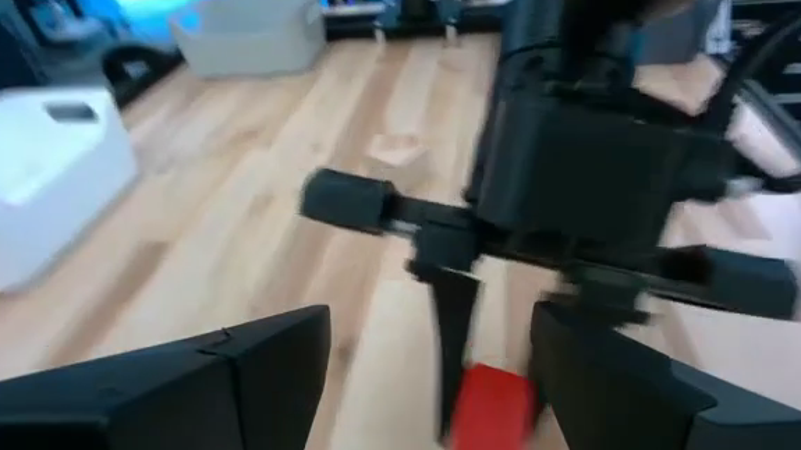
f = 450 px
Prompt: With one ping from a sonar on the camera, would it pick up the echo off the small pale wood block at (397, 151) before the one off the red block at (492, 410)?
Response: no

Prompt: Does `assert z(the small pale wood block at (397, 151)) >= z(the red block at (492, 410))` pass, with z the distance along the camera's optical axis?
Response: yes

Prompt: Which is nearer to bumping into the bottom border of the picture: the small pale wood block at (397, 151) or the red block at (492, 410)?
Response: the red block

Prompt: Scanning upward from the bottom edge of the image, which of the red block at (492, 410) or the small pale wood block at (397, 151) do you hit last?
Response: the small pale wood block

